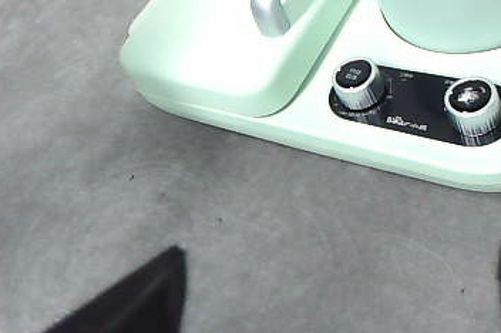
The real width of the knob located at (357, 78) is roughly 32 millimeters.
